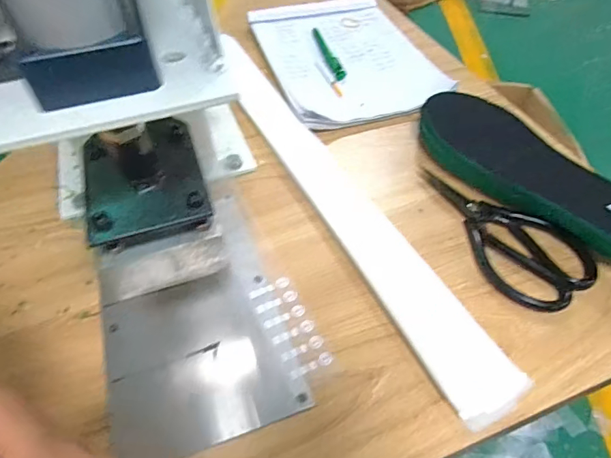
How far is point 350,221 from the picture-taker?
1.397 feet

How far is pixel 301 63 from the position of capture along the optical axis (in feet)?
2.03

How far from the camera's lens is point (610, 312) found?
14.37 inches

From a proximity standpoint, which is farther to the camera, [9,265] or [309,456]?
[9,265]

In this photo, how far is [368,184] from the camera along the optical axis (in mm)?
472

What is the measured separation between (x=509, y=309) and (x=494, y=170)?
0.15 metres

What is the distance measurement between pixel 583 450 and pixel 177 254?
112.5 cm

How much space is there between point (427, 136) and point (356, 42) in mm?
251

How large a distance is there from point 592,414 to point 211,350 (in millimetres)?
1102

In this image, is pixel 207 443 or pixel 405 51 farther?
pixel 405 51

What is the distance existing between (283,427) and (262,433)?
0.59 inches

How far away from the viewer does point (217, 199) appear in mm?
456

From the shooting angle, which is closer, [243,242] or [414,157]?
[243,242]

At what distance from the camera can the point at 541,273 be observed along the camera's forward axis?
0.39 metres

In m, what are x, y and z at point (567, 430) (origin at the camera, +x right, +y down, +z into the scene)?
(0.614, 0.472, 1.020)

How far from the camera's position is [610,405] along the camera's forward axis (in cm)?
104.9

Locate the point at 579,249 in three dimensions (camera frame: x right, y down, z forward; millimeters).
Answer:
(252, 19, 400)

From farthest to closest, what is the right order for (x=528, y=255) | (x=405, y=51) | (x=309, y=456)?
1. (x=405, y=51)
2. (x=528, y=255)
3. (x=309, y=456)

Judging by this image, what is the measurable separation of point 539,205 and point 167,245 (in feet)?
1.11

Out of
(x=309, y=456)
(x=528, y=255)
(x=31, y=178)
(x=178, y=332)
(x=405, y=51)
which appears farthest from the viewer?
(x=405, y=51)

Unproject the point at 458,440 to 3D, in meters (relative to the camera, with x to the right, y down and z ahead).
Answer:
(0.107, 0.148, 0.304)

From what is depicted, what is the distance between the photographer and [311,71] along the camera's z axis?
1.994ft

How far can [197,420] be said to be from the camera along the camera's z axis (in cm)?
31.8
